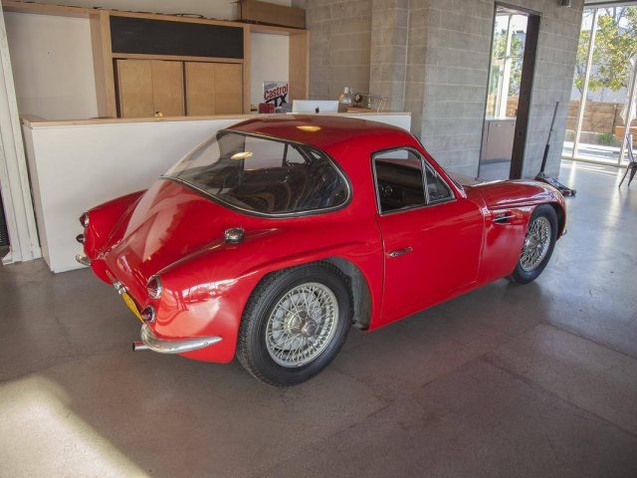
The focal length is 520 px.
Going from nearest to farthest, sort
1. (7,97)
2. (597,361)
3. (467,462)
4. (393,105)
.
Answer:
(467,462) → (597,361) → (7,97) → (393,105)

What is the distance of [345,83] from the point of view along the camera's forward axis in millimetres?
7569

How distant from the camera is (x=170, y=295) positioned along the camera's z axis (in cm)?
227

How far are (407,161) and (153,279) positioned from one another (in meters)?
1.97

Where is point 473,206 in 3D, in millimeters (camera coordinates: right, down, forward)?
(999, -209, 3342)

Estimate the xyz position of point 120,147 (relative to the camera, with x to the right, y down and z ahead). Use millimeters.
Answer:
(-1631, -752, 4323)

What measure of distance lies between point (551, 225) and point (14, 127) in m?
4.36

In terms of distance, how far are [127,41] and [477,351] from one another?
18.4ft

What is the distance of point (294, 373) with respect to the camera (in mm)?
2707

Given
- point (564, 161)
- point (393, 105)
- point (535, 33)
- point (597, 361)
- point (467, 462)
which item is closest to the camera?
point (467, 462)

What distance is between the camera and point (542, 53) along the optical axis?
8196 mm

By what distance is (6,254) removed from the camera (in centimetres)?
454

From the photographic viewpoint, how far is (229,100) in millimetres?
7442

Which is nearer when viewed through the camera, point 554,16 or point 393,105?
point 393,105

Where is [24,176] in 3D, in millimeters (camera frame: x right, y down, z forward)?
(-2419, -512, 4319)

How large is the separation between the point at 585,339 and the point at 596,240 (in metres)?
2.48

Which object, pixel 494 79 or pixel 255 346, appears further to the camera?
pixel 494 79

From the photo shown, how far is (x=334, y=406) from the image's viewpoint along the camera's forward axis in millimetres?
2583

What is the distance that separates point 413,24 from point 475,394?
5293 mm

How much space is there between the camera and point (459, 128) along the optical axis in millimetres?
7275

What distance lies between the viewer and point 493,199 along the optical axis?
3.52 meters

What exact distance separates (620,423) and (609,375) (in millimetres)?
457

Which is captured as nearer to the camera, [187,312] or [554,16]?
[187,312]
